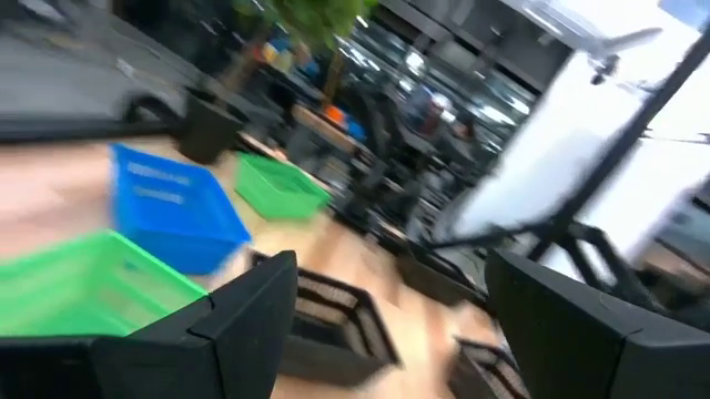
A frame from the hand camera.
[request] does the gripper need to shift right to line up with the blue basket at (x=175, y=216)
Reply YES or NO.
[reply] NO
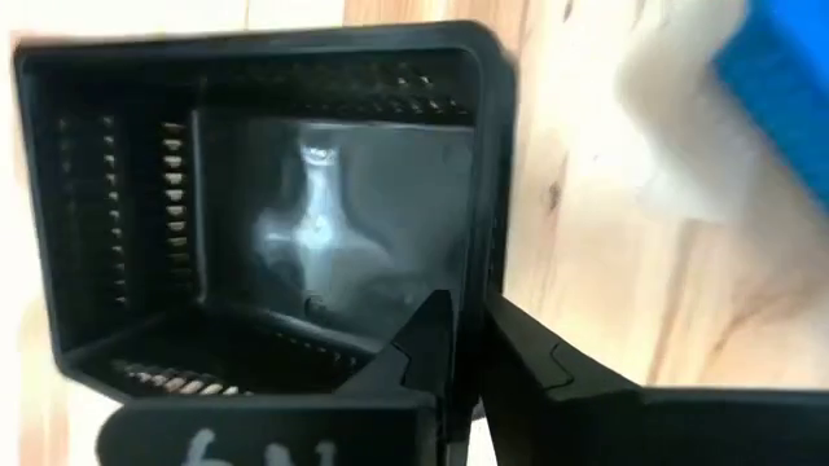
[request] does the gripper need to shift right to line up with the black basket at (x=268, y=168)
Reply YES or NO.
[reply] NO
